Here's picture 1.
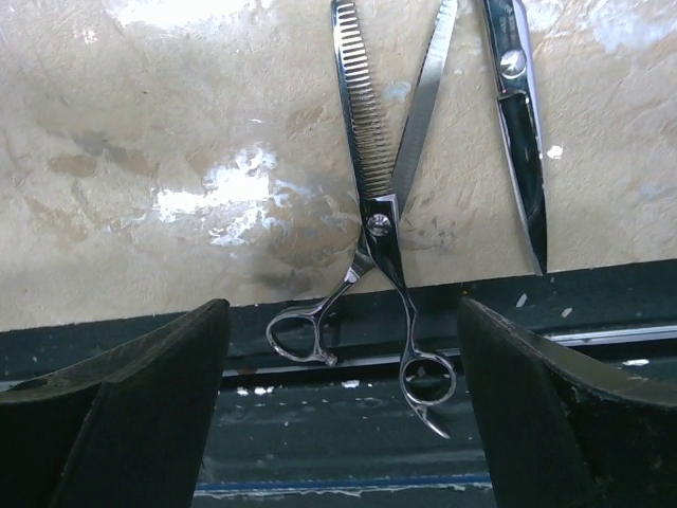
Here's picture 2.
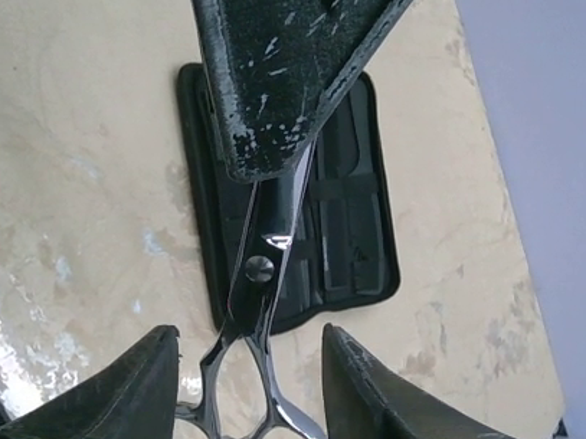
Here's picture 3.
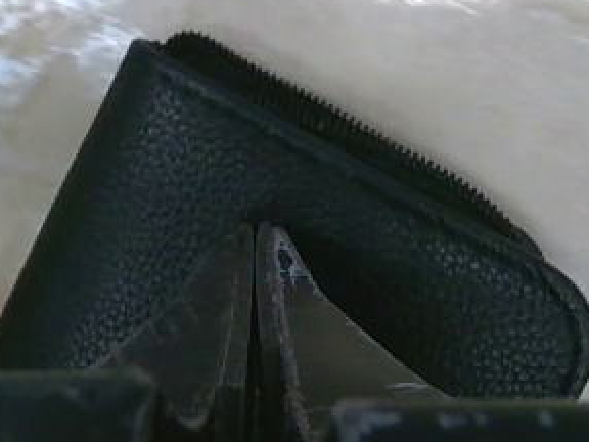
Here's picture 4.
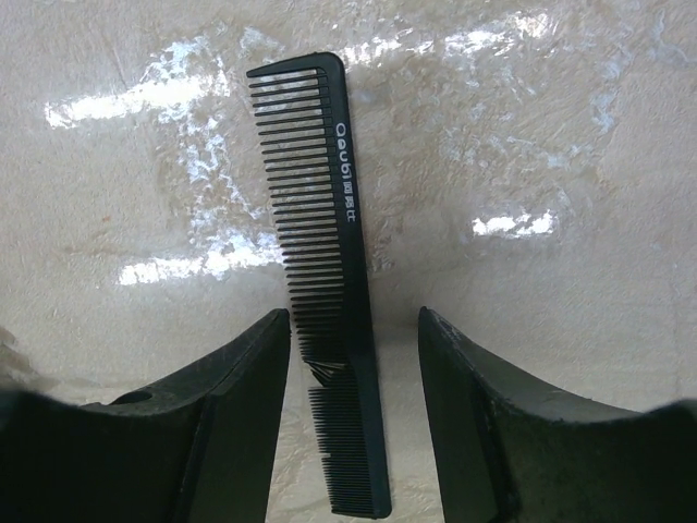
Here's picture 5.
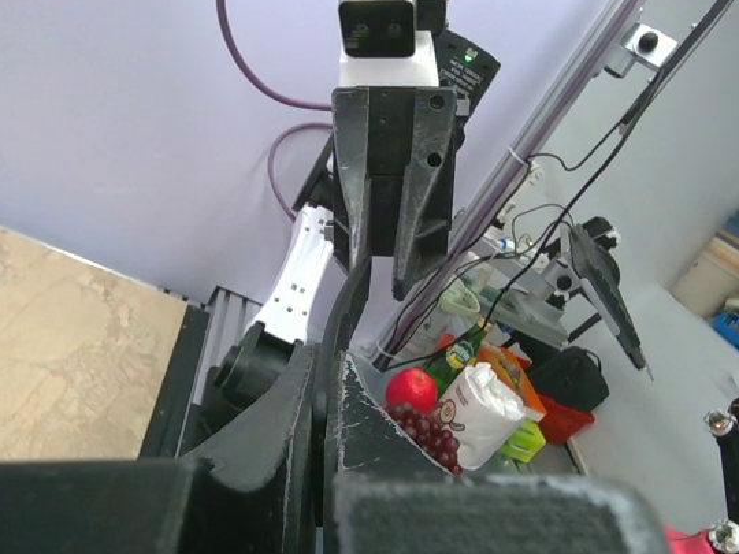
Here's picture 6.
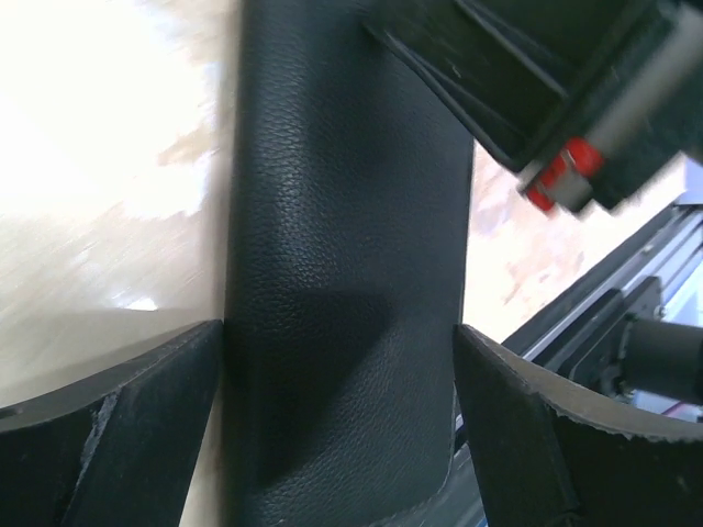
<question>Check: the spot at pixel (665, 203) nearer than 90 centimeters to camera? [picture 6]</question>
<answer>Yes.</answer>
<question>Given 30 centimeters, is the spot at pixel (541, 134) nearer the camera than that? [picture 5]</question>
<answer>No.</answer>
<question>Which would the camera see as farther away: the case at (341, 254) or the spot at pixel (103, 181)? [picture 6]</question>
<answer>case at (341, 254)</answer>
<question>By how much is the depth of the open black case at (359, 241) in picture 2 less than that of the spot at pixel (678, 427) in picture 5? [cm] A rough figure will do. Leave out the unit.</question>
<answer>176</answer>
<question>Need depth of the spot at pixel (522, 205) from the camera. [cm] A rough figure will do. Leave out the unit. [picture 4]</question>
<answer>13</answer>
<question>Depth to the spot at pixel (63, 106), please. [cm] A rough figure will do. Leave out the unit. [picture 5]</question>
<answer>70</answer>
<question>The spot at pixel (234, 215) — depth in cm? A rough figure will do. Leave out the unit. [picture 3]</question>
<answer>16</answer>
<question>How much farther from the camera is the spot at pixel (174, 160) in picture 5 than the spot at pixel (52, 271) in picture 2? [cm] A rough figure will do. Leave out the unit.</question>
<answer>40</answer>
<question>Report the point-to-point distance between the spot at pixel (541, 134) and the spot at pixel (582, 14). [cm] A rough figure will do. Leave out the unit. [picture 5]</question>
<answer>16</answer>
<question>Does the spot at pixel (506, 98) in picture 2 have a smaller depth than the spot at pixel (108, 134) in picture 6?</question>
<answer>No.</answer>
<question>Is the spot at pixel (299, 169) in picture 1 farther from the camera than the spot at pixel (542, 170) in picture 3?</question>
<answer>No.</answer>
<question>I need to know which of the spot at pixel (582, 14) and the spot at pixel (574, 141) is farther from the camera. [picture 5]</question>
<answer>spot at pixel (574, 141)</answer>
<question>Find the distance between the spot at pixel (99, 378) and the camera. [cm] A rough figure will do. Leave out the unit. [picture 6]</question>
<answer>9</answer>
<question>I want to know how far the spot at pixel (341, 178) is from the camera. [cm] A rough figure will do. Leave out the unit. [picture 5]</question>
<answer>28</answer>
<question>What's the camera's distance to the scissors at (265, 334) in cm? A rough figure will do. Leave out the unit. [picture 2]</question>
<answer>14</answer>
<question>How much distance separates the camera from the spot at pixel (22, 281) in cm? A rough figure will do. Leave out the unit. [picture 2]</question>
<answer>34</answer>
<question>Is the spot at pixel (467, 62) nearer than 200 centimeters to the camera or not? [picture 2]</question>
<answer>Yes.</answer>
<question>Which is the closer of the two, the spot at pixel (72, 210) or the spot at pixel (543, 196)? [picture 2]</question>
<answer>spot at pixel (72, 210)</answer>
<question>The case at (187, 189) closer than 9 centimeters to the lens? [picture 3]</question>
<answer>No.</answer>
